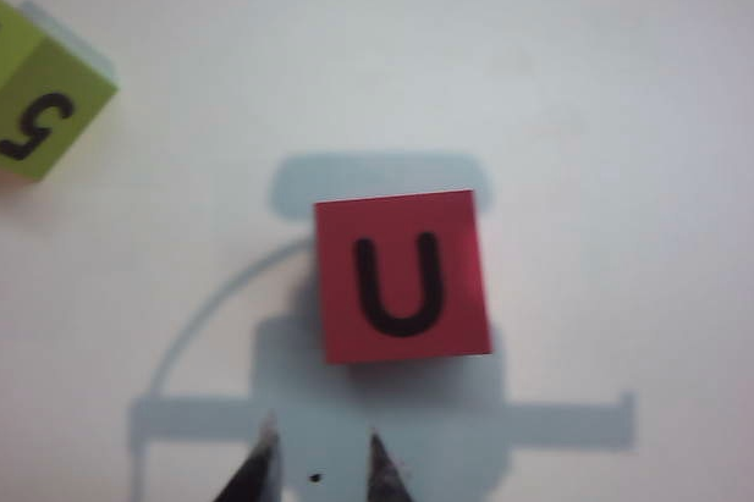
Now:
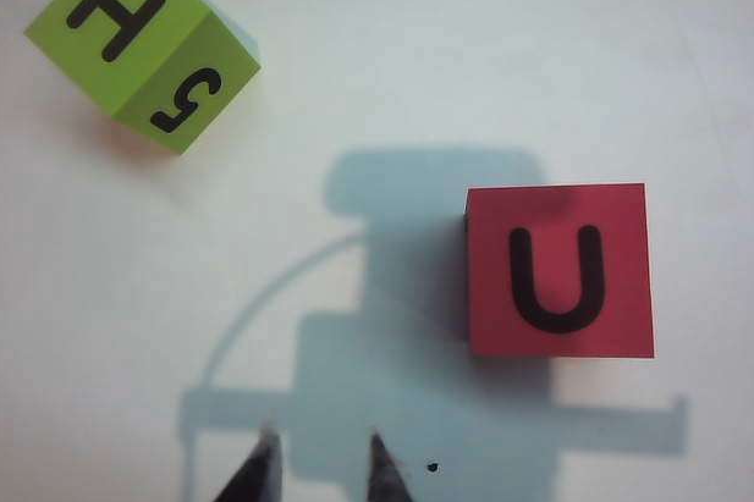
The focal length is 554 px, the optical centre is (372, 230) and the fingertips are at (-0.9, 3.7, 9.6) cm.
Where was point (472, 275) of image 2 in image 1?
[322, 287]
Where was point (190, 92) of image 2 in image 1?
[37, 118]
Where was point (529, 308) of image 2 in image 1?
[378, 315]
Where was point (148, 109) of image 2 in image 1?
out of view
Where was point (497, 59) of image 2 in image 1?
[356, 72]
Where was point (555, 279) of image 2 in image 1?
[398, 285]
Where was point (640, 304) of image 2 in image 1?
[475, 305]
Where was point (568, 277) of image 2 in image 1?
[411, 283]
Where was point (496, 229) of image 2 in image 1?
[342, 241]
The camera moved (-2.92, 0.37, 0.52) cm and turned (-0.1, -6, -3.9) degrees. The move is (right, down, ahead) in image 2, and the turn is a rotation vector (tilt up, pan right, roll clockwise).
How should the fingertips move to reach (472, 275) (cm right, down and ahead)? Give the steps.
Match in image 1: (322, 287)
Lens distortion: small
With the camera's turn undone = (322, 287) rotated by (0.1, 6, 3.9) degrees = (376, 284)
Shift in x = 376 - 472 = -96 px
Pixels from centre = 376 - 372 = 4 px
Depth = (focal length * move right - pixels from centre * move ahead) / shift = (554 * (-2.92) - 4 * 0.52) / (-96) = (-1617.68 - 2.08) / (-96) = -1619.76 / (-96) = 16.9 cm
Right of the camera = (x - centre x) * depth / focal length = (472 - 372) * 16.9 / 554 = 3.1 cm
Down from the camera = (y - centre y) * depth / focal length = (275 - 230) * 16.9 / 554 = 1.4 cm
Offset = (right, down, depth) - fingertips = (3.1, 1.4, 16.9) - (-0.9, 3.7, 9.6) = (4.0, -2.3, 7.3) cm
Between the fingers? no
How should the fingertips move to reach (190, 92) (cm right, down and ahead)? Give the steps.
Match in image 1: (37, 118)
Lens distortion: small
With the camera's turn undone = (37, 118) rotated by (0.1, 6, 3.9) degrees = (119, 104)
Shift in x = 119 - 190 = -71 px
Pixels from centre = 119 - 372 = -253 px
Depth = (focal length * move right - pixels from centre * move ahead) / shift = (554 * (-2.92) - (-253) * 0.52) / (-71) = (-1617.68 - (-131.56)) / (-71) = -1486.12 / (-71) = 20.9 cm
Right of the camera = (x - centre x) * depth / focal length = (190 - 372) * 20.9 / 554 = -6.9 cm
Down from the camera = (y - centre y) * depth / focal length = (92 - 230) * 20.9 / 554 = -5.2 cm
Offset = (right, down, depth) - fingertips = (-6.9, -5.2, 20.9) - (-0.9, 3.7, 9.6) = (-6.0, -8.9, 11.3) cm
Between the fingers? no
